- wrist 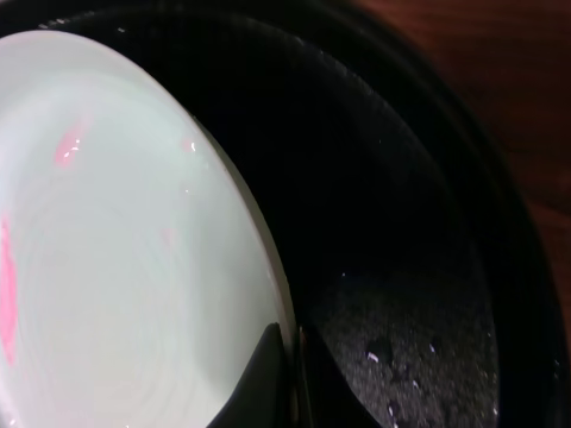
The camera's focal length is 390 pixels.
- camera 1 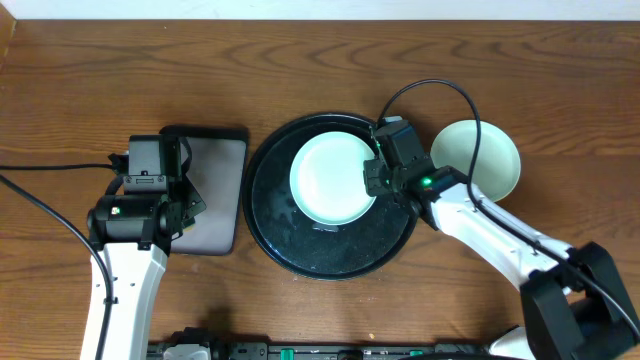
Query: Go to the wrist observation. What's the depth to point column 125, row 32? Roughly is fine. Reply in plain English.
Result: Depth: 18 centimetres.
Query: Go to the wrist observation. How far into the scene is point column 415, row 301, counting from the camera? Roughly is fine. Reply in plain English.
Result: Approximately 15 centimetres.
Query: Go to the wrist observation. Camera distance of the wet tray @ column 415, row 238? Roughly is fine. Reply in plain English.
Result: Roughly 16 centimetres from the viewpoint.
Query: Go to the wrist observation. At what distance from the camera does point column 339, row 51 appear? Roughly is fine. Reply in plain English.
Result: 17 centimetres from the camera.
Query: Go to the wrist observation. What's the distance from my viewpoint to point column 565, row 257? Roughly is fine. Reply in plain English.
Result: The camera is 15 centimetres from point column 565, row 257.
